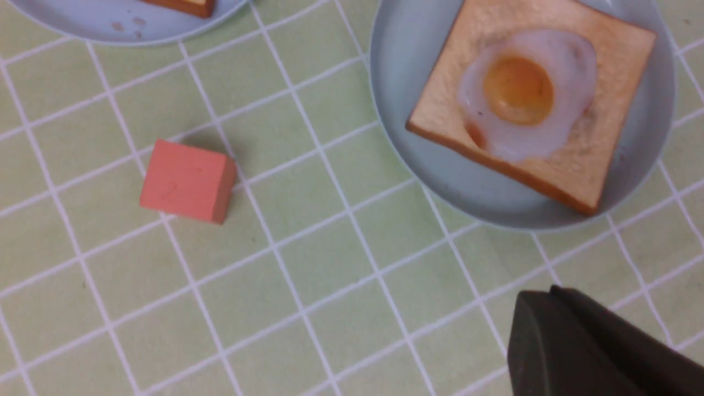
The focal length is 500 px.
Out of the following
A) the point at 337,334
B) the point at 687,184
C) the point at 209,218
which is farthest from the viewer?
the point at 687,184

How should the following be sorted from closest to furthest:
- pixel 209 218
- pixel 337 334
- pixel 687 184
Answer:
pixel 209 218 → pixel 337 334 → pixel 687 184

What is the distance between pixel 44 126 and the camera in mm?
280

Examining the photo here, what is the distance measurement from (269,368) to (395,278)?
0.086m

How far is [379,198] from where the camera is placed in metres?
0.292

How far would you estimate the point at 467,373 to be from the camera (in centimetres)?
28.3

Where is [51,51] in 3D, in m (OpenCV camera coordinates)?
(-0.174, -0.088, 0.286)

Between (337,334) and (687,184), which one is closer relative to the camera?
(337,334)

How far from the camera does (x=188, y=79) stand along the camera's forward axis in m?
0.292

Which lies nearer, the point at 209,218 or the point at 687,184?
the point at 209,218

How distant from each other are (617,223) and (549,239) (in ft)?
0.147

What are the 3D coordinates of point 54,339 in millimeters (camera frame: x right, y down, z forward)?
(-158, 72, 263)

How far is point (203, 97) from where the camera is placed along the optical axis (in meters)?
0.291

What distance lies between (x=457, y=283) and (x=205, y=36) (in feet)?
0.684

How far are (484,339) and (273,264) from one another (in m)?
0.128

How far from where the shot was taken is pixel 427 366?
0.922 feet

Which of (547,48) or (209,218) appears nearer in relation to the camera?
(209,218)

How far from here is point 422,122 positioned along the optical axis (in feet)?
0.924

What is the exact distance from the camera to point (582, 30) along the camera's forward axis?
293 millimetres

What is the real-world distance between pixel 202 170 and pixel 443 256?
143 mm

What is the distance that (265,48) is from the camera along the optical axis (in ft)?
0.981

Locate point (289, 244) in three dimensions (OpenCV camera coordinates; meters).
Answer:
(-0.038, 0.023, 0.283)

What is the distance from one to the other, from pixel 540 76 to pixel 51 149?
0.909 ft
